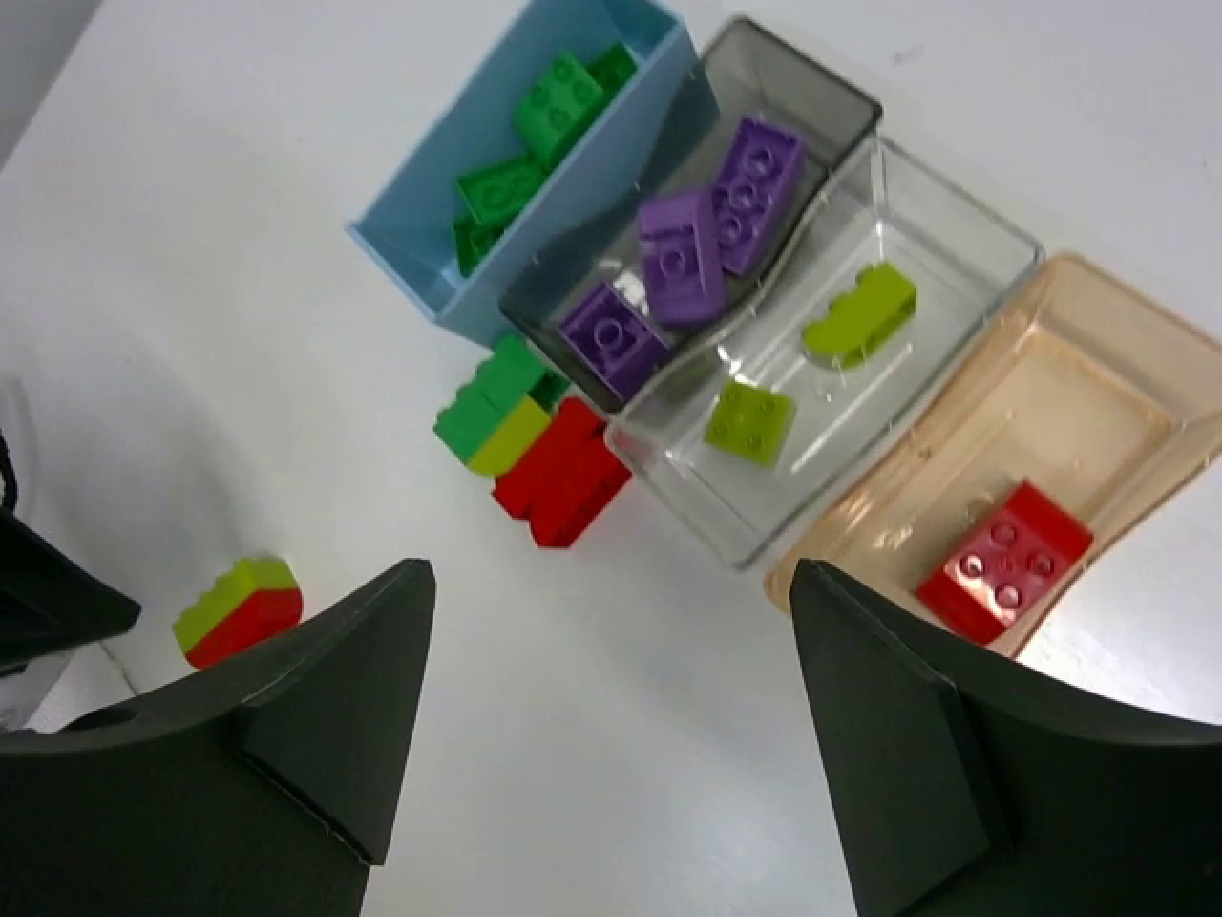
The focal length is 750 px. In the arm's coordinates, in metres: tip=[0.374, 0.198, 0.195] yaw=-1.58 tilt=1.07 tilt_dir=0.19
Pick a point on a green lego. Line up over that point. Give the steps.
Green lego: pixel (753, 419)
Where the gripper would land: (773, 588)
Error right in the picture: about -0.002 m
Error up in the picture: about 0.073 m
Picture right, in the arm's axes = (cos(yaw), sin(yaw)) = (cos(-1.58), sin(-1.58)) = (-0.009, -1.000)
Picture up, in the arm's axes = (-sin(yaw), cos(yaw)) = (1.000, -0.009)
Move = error right * picture right + error up * picture up = -0.002 * (-0.009, -1.000) + 0.073 * (1.000, -0.009) = (0.073, 0.001) m
Target = tip + move = (0.374, 0.198) + (0.073, 0.001) = (0.447, 0.199) m
Length of the move = sqrt(0.073^2 + 0.001^2) = 0.073 m
Lined up already (within 0.02 m)? 0.073 >= 0.02, so no
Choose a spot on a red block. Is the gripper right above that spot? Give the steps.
Red block: pixel (1024, 549)
Where the gripper would land: (773, 588)
Error right in the picture: about 0.098 m
Error up in the picture: about 0.012 m
Picture right, in the arm's axes = (cos(yaw), sin(yaw)) = (cos(-1.58), sin(-1.58)) = (-0.009, -1.000)
Picture up, in the arm's axes = (-sin(yaw), cos(yaw)) = (1.000, -0.009)
Move = error right * picture right + error up * picture up = 0.098 * (-0.009, -1.000) + 0.012 * (1.000, -0.009) = (0.011, -0.098) m
Target = tip + move = (0.374, 0.198) + (0.011, -0.098) = (0.385, 0.100) m
Length of the move = sqrt(0.011^2 + (-0.098)^2) = 0.099 m
Lined up (within 0.02 m)? 0.099 >= 0.02, so no
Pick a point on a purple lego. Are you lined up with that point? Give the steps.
Purple lego: pixel (760, 170)
Where the gripper would land: (773, 588)
Error right in the picture: about 0.008 m
Error up in the picture: about 0.186 m
Picture right, in the arm's axes = (cos(yaw), sin(yaw)) = (cos(-1.58), sin(-1.58)) = (-0.009, -1.000)
Picture up, in the arm's axes = (-sin(yaw), cos(yaw)) = (1.000, -0.009)
Move = error right * picture right + error up * picture up = 0.008 * (-0.009, -1.000) + 0.186 * (1.000, -0.009) = (0.186, -0.010) m
Target = tip + move = (0.374, 0.198) + (0.186, -0.010) = (0.560, 0.188) m
Length of the move = sqrt(0.186^2 + (-0.010)^2) = 0.186 m
Lined up (within 0.02 m)? 0.186 >= 0.02, so no
